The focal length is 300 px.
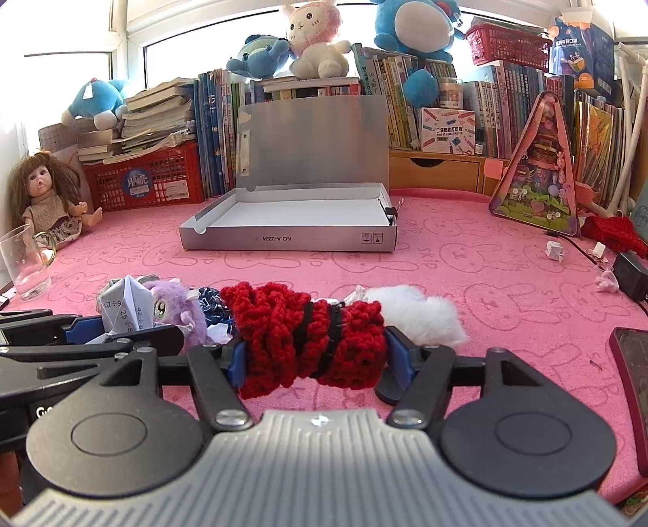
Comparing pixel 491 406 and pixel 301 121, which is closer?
pixel 491 406

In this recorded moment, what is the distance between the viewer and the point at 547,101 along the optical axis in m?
0.343

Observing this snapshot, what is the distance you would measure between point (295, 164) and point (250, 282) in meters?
0.345

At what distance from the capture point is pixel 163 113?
561 mm

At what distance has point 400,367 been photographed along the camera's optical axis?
10.0cm

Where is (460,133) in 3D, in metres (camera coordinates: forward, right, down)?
(0.545, 0.293, -0.260)

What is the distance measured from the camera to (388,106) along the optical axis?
603 mm

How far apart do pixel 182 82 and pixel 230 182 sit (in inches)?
10.33

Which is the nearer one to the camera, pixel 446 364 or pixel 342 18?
pixel 446 364

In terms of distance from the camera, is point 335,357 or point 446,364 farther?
point 335,357

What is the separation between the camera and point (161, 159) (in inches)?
24.13

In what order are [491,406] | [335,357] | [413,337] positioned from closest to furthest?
[491,406] < [335,357] < [413,337]

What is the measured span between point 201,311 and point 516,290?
1.045 feet

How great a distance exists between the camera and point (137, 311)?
153mm

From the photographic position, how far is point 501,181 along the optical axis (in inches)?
17.93

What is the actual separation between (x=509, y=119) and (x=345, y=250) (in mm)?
517

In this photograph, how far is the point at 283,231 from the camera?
380 mm

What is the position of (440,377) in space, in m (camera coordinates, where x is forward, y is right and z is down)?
(0.073, 0.033, 0.032)

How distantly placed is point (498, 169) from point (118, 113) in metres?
0.883

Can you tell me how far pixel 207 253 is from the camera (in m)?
0.400

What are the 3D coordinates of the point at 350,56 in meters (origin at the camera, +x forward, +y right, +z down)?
(0.574, 0.069, -0.456)

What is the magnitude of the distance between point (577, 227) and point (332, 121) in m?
0.518

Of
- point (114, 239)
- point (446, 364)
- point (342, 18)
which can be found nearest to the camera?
point (446, 364)
